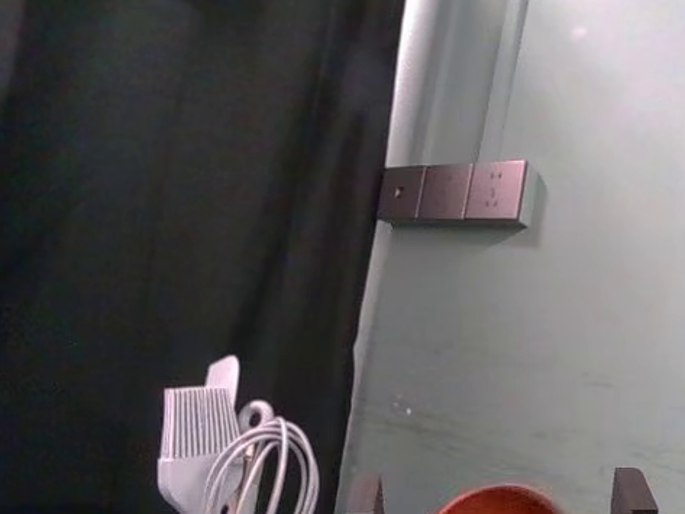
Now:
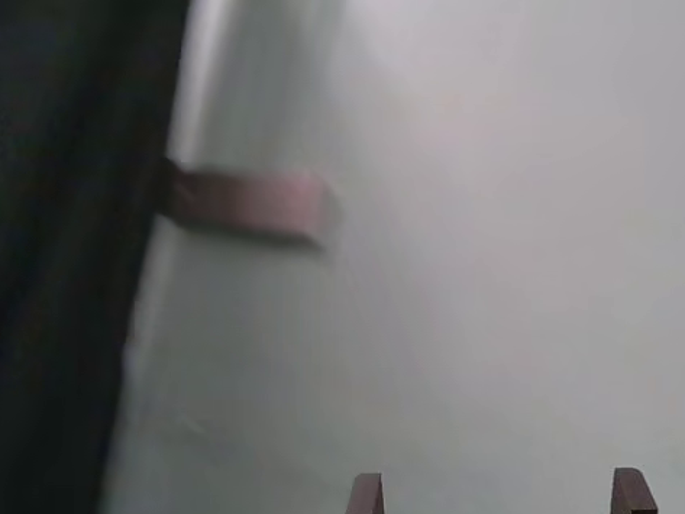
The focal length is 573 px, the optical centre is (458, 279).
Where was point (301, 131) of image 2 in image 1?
[500, 120]
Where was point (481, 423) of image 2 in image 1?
out of view
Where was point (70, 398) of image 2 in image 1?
[306, 385]
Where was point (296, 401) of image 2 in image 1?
[510, 386]
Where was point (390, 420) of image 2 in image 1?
[612, 403]
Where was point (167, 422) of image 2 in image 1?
[387, 408]
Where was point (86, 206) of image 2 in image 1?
[313, 209]
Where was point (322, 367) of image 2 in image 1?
[535, 350]
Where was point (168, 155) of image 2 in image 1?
[378, 159]
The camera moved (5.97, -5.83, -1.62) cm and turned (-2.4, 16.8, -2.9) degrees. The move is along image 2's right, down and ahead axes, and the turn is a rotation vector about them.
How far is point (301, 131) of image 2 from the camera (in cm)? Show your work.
Match in image 1: (500, 120)
Lens distortion: small
Without the rotation = (500, 120) rotated by (2.4, -16.8, 2.9) degrees = (338, 88)
Shift in y = 88 - 131 = -43 px
Pixels from centre = 88 - 279 = -191 px
Depth = (focal length * move down - pixels from centre * move ahead) / shift = (573 * (-5.83) - (-191) * (-1.62)) / (-43) = (-3340.59 - 309.42) / (-43) = -3650.01 / (-43) = 84.9 cm
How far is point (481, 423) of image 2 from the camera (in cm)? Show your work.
Match in image 1: out of view, so can't triangulate
Depth ~ 70.7 cm
